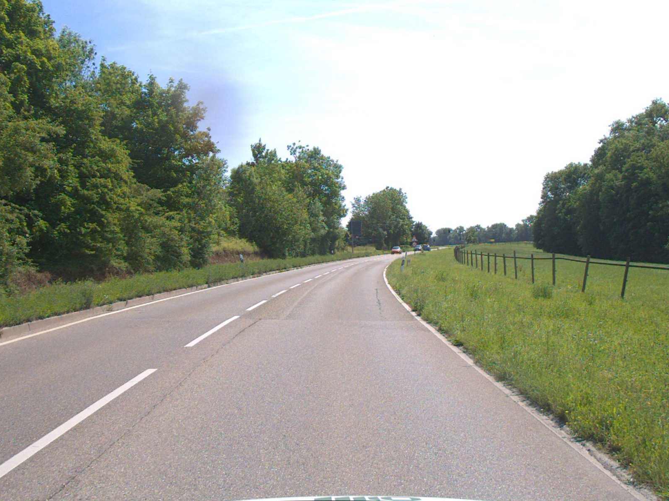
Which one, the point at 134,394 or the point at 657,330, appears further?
the point at 657,330

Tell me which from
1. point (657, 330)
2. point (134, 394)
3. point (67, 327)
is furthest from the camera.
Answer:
point (67, 327)

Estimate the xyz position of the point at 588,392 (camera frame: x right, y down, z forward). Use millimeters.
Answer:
(2316, 1234, 6175)

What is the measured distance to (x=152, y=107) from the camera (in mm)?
40911

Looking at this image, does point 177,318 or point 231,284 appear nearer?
point 177,318

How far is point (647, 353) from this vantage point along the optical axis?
909 cm

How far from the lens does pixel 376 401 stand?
665 centimetres

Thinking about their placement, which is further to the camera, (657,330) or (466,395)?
(657,330)

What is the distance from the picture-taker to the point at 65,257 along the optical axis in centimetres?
2530

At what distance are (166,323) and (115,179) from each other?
1553cm

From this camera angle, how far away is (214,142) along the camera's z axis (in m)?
42.6

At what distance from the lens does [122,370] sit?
8247 millimetres

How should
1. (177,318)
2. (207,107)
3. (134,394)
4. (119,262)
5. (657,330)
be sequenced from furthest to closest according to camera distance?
(207,107) → (119,262) → (177,318) → (657,330) → (134,394)

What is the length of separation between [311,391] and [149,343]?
4317mm

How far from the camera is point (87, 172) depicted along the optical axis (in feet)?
86.2

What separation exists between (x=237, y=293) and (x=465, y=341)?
11814 millimetres

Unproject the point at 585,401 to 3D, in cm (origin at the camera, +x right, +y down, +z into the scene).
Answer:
(225, 129, 608)

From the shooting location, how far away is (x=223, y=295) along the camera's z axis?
20463mm

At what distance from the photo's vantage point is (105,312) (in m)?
15.2

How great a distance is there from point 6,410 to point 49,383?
1.19 meters

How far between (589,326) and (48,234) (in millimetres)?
19113

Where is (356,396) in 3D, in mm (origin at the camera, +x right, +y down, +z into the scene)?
(215, 1402, 6800)

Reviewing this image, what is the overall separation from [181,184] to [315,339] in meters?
29.6
